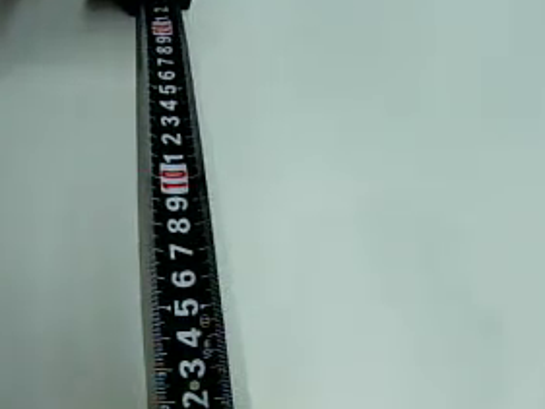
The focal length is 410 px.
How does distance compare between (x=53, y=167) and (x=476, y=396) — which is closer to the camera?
(x=476, y=396)

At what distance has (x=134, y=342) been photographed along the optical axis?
132mm

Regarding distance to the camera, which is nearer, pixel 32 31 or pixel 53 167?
pixel 53 167

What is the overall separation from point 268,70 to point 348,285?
11.2 centimetres

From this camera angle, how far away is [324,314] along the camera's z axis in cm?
14.5

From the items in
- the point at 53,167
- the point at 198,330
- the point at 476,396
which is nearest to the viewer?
the point at 198,330

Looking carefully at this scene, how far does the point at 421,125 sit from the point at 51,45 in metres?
0.20

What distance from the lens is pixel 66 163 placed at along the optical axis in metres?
0.16

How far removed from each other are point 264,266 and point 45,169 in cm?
10.4

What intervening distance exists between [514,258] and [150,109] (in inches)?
6.87

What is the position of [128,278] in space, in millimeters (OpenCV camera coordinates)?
(-52, 27, 142)

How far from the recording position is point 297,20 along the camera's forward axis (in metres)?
0.22

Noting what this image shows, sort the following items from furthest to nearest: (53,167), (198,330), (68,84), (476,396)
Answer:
1. (68,84)
2. (53,167)
3. (476,396)
4. (198,330)

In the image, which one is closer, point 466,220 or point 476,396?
point 476,396

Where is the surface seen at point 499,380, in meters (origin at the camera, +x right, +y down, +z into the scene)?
(0.098, 0.069, 0.141)

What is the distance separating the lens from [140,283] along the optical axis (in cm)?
13.8

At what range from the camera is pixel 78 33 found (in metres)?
0.20

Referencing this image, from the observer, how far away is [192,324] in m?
0.12

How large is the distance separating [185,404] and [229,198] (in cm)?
8.3

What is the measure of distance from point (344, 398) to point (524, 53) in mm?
268

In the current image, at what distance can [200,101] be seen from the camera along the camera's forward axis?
7.25 inches

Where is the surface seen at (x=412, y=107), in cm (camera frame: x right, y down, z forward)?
(7.3, -5.0, 19.9)

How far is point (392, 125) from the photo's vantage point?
7.54 inches
